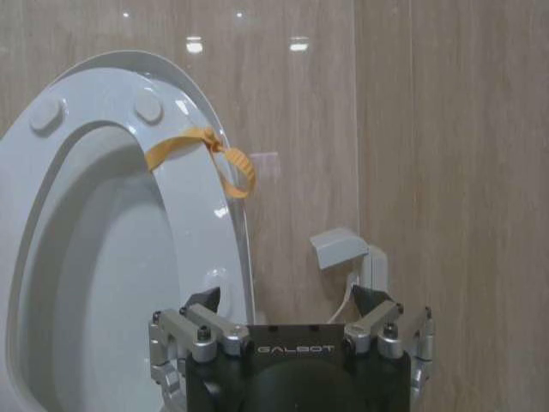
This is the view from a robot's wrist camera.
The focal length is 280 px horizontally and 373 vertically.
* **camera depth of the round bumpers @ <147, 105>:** 36.2 centimeters
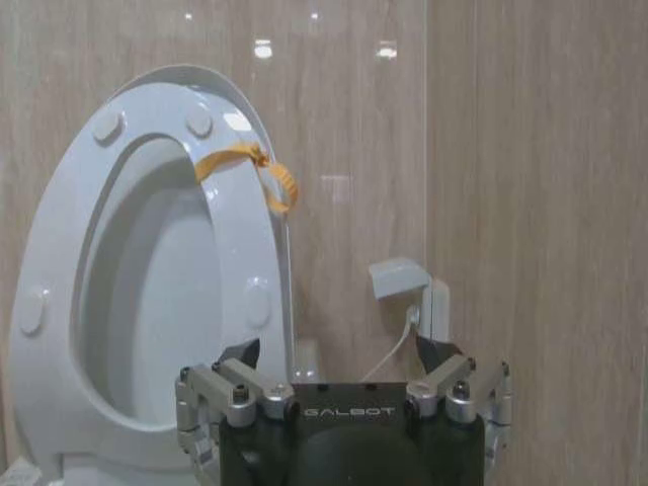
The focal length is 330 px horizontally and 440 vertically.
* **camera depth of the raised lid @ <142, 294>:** 51.2 centimeters
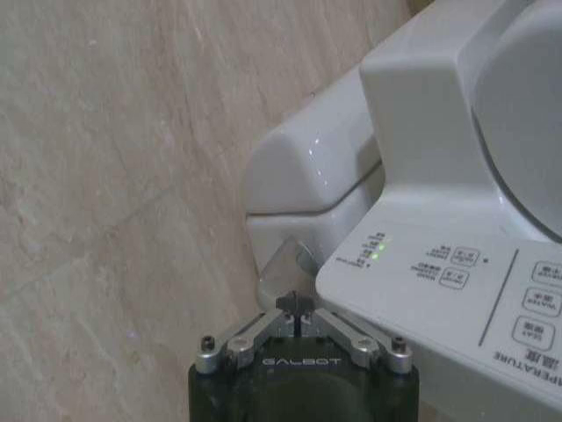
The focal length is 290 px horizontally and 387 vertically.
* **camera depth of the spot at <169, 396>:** 46.2 centimeters
